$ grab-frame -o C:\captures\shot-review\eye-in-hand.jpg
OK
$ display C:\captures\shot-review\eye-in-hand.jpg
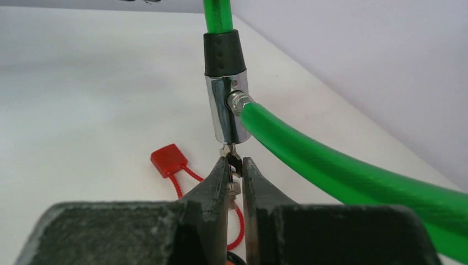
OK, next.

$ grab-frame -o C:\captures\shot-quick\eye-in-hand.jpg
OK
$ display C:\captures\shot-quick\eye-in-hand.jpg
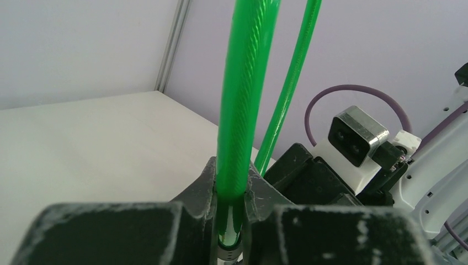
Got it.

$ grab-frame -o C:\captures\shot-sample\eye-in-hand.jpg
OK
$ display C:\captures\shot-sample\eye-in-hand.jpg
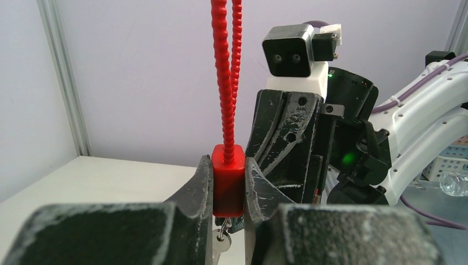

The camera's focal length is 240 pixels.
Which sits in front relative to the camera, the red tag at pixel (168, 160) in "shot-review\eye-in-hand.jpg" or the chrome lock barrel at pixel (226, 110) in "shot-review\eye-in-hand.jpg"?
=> the chrome lock barrel
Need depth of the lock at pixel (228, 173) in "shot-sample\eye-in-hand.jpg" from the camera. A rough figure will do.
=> 12cm
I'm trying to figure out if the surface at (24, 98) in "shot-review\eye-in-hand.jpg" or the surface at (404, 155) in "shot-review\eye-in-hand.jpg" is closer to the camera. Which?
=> the surface at (24, 98) in "shot-review\eye-in-hand.jpg"
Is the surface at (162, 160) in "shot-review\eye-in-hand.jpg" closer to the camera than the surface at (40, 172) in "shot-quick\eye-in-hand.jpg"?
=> yes
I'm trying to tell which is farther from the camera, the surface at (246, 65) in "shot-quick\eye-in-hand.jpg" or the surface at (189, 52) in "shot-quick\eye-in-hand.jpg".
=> the surface at (189, 52) in "shot-quick\eye-in-hand.jpg"
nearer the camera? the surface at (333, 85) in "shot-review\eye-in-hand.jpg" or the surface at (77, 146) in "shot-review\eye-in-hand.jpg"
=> the surface at (77, 146) in "shot-review\eye-in-hand.jpg"
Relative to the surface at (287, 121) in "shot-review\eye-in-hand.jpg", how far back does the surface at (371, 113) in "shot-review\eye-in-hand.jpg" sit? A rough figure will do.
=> 12cm
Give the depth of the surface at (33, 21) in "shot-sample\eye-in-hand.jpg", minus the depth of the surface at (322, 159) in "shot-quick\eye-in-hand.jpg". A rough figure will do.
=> 37cm
